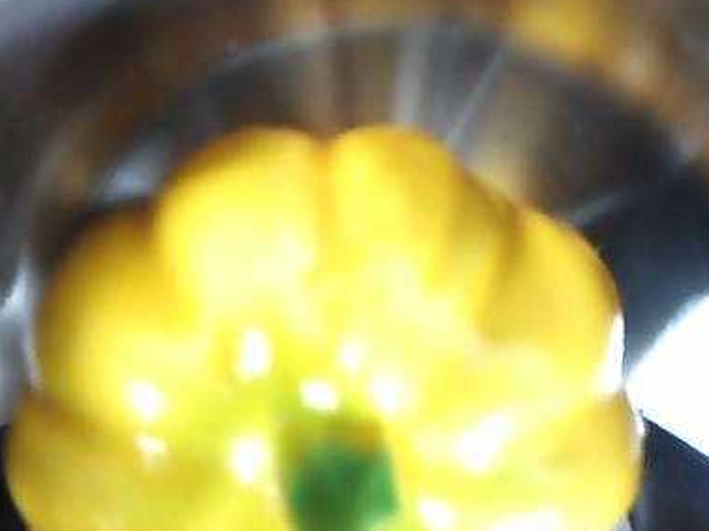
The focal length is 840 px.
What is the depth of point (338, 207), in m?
0.085
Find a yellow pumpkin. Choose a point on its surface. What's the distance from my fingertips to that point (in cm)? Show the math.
Where the fingertips would meet: pixel (335, 442), depth ≈ 12.3 cm
Yellow pumpkin: pixel (332, 355), depth ≈ 8.5 cm
Forward = object depth - fingertip depth = 8.5 - 12.3 = -3.8 cm
Right of the fingertips ≈ -0.1 cm
Down from the fingertips ≈ -1.8 cm
Distance = sqrt(forward^2 + right^2 + down^2) = sqrt((-3.8)^2 + (-0.1)^2 + (-1.8)^2) = 4.2 cm
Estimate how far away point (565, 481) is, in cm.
8.8
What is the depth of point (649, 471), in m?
0.108
